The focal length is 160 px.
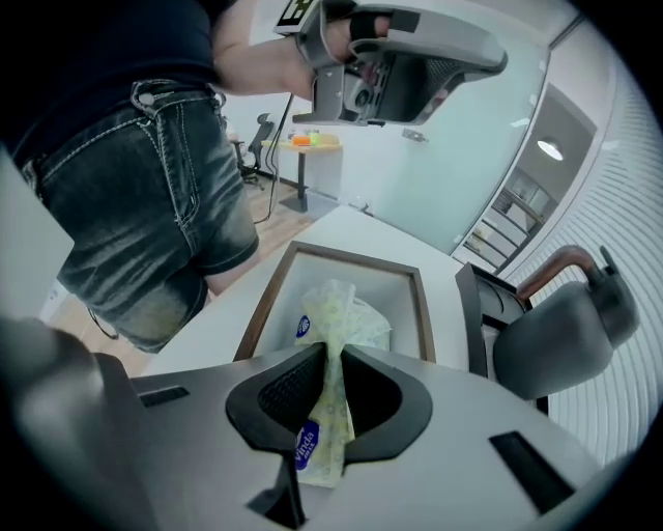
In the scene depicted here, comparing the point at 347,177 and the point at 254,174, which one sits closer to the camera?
the point at 347,177

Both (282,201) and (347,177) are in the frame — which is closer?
(347,177)

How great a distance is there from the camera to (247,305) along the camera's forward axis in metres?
0.190

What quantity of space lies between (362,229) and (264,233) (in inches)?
50.91

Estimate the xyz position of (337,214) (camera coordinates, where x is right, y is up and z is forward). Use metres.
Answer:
(0.009, 0.121, 0.358)

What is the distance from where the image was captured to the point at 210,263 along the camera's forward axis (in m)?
0.227

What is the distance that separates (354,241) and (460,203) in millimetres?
1463

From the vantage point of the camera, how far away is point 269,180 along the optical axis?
206.6cm

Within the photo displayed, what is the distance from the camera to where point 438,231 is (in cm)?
139.1

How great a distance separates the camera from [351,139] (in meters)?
1.222

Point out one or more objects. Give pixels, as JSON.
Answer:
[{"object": "blue label", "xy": [303, 327]}]

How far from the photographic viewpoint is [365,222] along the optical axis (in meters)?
0.351

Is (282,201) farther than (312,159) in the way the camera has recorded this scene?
Yes

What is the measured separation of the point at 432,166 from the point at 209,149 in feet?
5.014

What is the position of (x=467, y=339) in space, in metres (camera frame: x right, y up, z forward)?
(0.219, -0.121, 0.194)

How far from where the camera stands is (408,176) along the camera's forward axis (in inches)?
47.93

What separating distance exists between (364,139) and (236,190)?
1.466m

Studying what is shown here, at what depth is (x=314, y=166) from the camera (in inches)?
61.36
